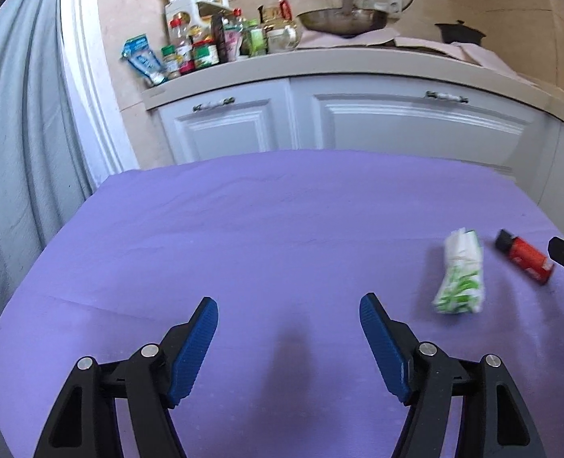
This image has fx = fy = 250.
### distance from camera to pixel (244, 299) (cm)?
17.8

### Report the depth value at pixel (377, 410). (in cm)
10.1

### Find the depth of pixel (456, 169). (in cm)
28.2

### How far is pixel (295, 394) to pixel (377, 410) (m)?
0.048

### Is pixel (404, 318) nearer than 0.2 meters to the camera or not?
yep

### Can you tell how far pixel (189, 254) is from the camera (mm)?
225

